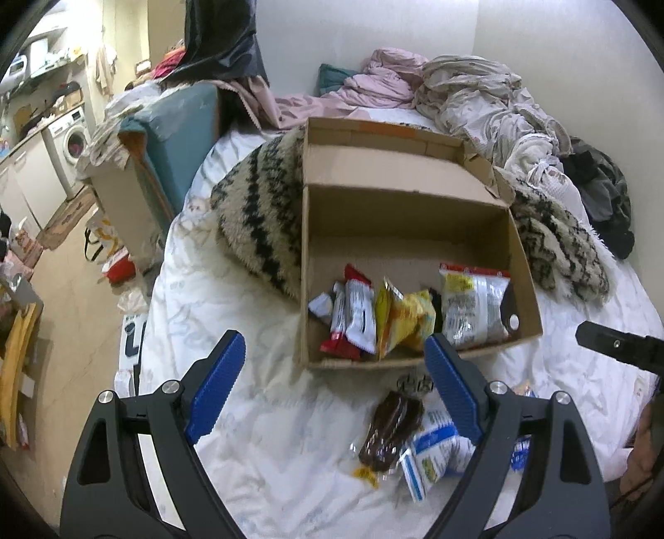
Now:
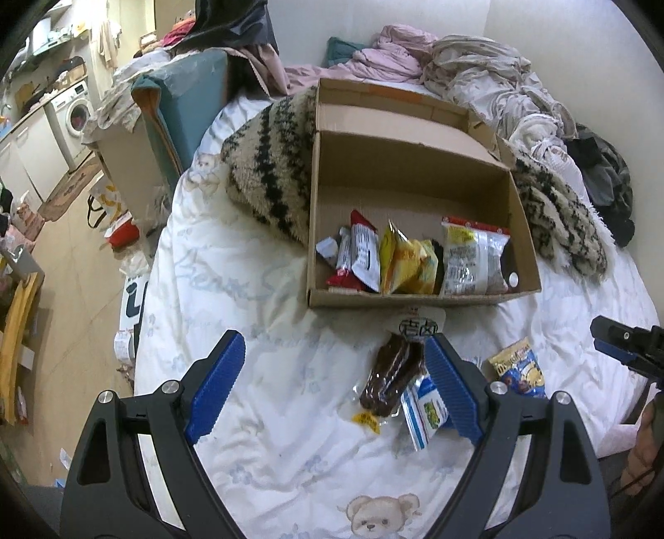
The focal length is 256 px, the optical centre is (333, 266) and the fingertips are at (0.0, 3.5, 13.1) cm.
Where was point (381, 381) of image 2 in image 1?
[379, 439]
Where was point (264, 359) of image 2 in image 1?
[263, 420]
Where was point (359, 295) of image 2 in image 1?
[354, 367]
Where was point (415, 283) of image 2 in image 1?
[412, 340]
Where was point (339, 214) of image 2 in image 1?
[333, 268]
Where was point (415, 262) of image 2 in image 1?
[411, 321]
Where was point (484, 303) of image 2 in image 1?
[483, 351]
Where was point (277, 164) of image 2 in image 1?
[266, 218]
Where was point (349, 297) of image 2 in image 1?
[344, 368]
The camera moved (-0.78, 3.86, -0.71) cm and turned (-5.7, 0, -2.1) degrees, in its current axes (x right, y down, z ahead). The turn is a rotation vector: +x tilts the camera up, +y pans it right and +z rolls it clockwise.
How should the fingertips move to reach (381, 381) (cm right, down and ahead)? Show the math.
Same point in image 1: (379, 439)
Lens distortion: too large to triangulate
Estimated depth ≈ 23.2 cm
Right of the camera ≈ 4.7 cm
Down from the camera ≈ 11.4 cm
Offset = (right, down, depth) − fingertips = (4.7, 11.4, 23.2) − (0.0, 3.5, 13.1) = (4.7, 7.9, 10.1) cm
Between the fingers? no
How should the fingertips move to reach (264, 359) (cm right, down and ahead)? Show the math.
Same point in image 1: (263, 420)
Lens distortion: too large to triangulate
Estimated depth ≈ 24.8 cm
Right of the camera ≈ -7.2 cm
Down from the camera ≈ 9.7 cm
Offset = (right, down, depth) − fingertips = (-7.2, 9.7, 24.8) − (0.0, 3.5, 13.1) = (-7.2, 6.2, 11.7) cm
Between the fingers? no
